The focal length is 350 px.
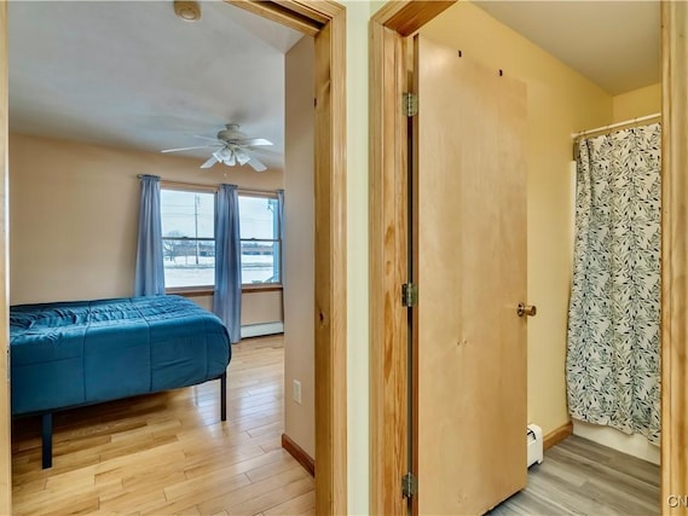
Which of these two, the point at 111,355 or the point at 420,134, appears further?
the point at 111,355

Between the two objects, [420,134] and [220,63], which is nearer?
[420,134]

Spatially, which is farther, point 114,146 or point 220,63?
point 114,146

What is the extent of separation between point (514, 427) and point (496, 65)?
1861mm

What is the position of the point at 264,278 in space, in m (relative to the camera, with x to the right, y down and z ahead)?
(-1.22, 0.31, 5.28)

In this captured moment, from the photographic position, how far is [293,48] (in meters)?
2.05

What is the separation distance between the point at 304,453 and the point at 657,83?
3.46 metres

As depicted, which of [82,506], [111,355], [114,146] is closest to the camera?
[82,506]

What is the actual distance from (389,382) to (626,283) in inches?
72.6

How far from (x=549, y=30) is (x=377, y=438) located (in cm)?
231

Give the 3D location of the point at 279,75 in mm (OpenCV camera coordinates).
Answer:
(-457, -1289, 2464)

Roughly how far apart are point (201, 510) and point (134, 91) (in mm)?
2803

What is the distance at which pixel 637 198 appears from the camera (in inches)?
86.2

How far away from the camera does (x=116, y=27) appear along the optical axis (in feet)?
6.06

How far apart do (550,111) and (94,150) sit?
14.9ft

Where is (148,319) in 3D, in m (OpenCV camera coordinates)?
(-1.47, 0.46, 2.57)

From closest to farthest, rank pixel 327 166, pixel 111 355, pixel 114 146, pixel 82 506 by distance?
pixel 327 166, pixel 82 506, pixel 111 355, pixel 114 146

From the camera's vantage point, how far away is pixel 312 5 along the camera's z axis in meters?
1.20

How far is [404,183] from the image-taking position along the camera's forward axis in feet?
4.40

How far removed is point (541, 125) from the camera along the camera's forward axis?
2201 mm

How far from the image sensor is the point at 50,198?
372 cm

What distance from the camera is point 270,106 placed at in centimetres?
298

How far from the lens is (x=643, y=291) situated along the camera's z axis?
2.16 meters
